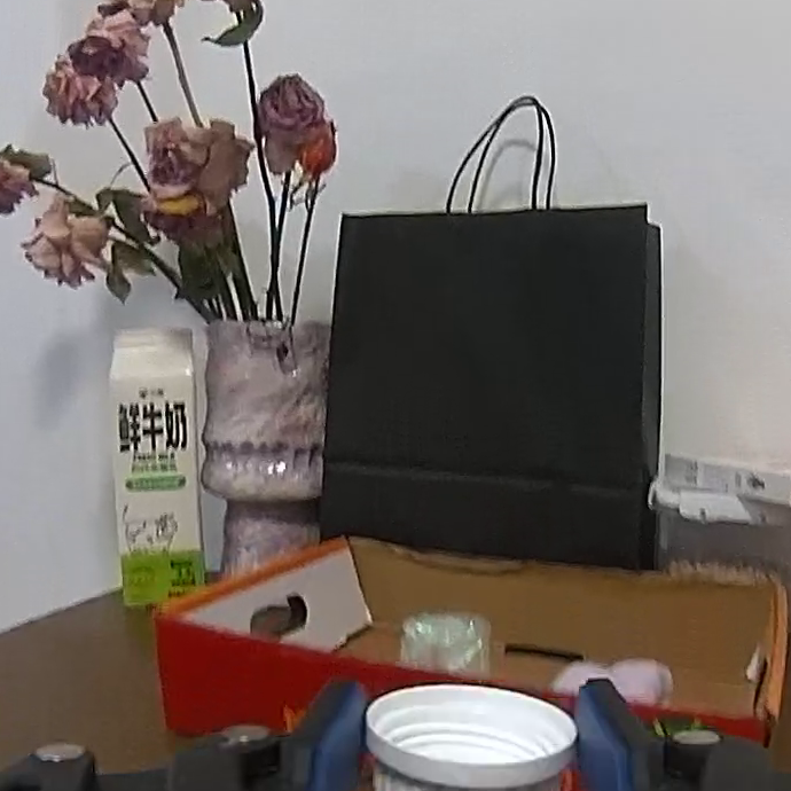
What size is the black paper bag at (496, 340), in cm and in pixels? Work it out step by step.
True span ≈ 25.4 cm
Edges: (485, 554), (504, 212)
Span in pixels = sqrt((504 - 485)^2 + (554 - 212)^2) = 343 px
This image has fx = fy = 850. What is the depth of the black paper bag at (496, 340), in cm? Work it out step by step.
Distance = focal length * true span / span in pixels = 850 * 25.4 / 343 = 62.9 cm
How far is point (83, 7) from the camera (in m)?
0.82
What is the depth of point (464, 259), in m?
0.62
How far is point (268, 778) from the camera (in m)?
0.10
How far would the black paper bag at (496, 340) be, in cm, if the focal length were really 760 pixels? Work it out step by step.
Distance = focal length * true span / span in pixels = 760 * 25.4 / 343 = 56.3 cm
